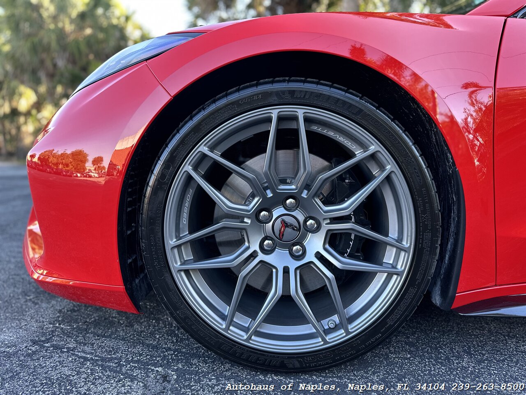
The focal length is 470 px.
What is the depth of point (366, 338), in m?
1.035
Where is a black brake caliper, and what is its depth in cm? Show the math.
Location: (356, 216)
Edge pixels: (340, 159), (353, 259)
Size in the image = sqrt((353 - 340)^2 + (259 - 159)^2) = 101 px
True size: about 24.8 cm
Distance from the camera = focal length * true size / size in the image = 470 * 24.8 / 101 = 115.4 cm
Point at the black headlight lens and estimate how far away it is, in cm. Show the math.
Location: (137, 56)
Edge pixels: (73, 92), (201, 33)
Size in the image = sqrt((201 - 73)^2 + (92 - 33)^2) = 141 px
True size: about 33.5 cm
Distance from the camera = focal length * true size / size in the image = 470 * 33.5 / 141 = 111.7 cm
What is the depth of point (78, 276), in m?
1.074
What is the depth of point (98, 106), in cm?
103.9
